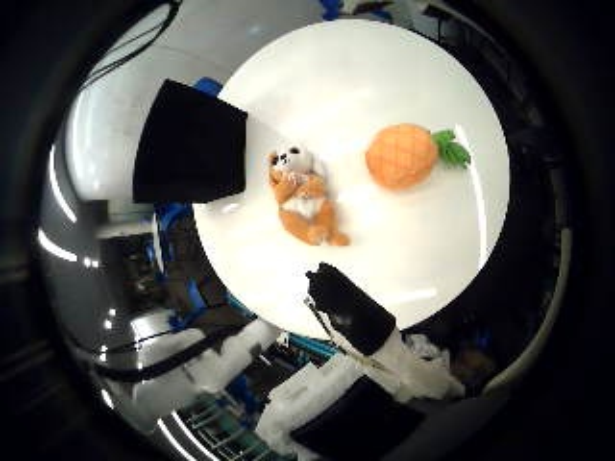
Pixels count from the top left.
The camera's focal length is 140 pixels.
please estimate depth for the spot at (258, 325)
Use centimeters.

38.2 cm, roughly.

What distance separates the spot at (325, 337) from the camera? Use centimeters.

About 29.5 cm.

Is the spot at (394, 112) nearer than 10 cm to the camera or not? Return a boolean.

False

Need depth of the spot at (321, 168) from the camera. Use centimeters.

25.3 cm or so.

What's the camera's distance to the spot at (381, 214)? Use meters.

The spot at (381, 214) sits about 0.224 m away.

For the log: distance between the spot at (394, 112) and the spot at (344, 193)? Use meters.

I'd say 0.185 m.

